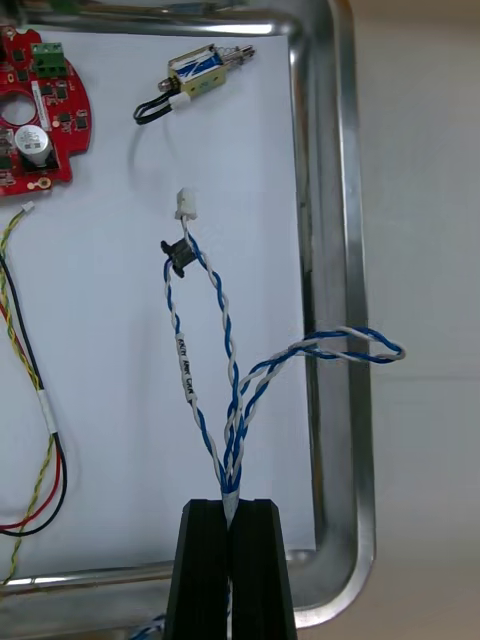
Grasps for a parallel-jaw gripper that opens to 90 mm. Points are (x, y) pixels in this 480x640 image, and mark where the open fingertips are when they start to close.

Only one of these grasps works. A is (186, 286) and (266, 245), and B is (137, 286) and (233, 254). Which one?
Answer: B

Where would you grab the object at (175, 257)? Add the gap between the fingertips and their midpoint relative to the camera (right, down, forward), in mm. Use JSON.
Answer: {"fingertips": [[143, 256], [228, 252]], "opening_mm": 47, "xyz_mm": [-25, -36, 218]}

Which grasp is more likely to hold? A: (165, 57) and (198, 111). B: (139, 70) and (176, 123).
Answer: A

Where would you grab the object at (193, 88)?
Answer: [[177, 46], [212, 108]]

